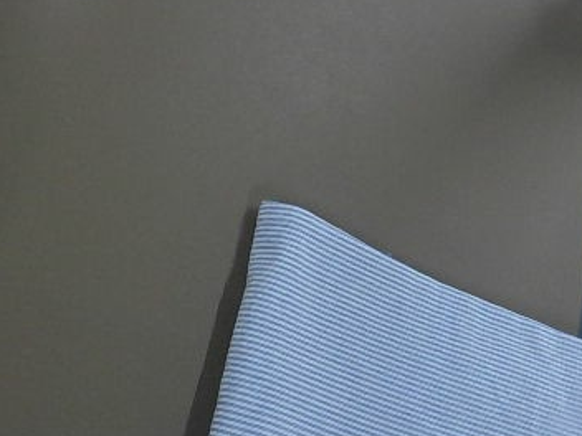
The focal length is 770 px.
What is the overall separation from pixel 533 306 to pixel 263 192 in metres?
0.160

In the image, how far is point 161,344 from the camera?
30.3 centimetres

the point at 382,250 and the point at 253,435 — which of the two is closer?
the point at 253,435

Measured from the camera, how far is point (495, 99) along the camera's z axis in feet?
1.401

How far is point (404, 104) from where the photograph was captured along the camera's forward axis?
39.4 cm

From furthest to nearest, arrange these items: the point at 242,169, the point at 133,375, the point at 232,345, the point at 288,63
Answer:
1. the point at 288,63
2. the point at 242,169
3. the point at 232,345
4. the point at 133,375

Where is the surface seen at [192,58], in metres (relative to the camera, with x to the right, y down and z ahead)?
(-0.044, -0.071, 0.337)

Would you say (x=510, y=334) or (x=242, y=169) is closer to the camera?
(x=242, y=169)

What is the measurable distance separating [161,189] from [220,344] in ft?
0.226

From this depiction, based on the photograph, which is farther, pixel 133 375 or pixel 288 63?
pixel 288 63

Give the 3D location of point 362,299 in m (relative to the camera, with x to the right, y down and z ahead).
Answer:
(0.032, 0.037, 0.353)

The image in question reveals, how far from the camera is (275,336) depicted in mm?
326

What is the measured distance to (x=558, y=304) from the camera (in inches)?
16.45

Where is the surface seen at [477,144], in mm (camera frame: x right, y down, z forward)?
(96, -39, 413)

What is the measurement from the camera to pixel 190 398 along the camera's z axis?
1.002ft

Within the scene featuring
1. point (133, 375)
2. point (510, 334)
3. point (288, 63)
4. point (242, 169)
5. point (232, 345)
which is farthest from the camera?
point (510, 334)

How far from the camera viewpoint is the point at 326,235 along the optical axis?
348 millimetres

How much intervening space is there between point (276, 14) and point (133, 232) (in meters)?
0.132

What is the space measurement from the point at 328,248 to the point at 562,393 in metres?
0.149

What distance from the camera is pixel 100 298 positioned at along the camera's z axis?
0.965 ft

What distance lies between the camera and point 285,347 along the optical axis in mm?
328

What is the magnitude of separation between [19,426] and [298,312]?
0.124m

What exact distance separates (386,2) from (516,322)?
175mm
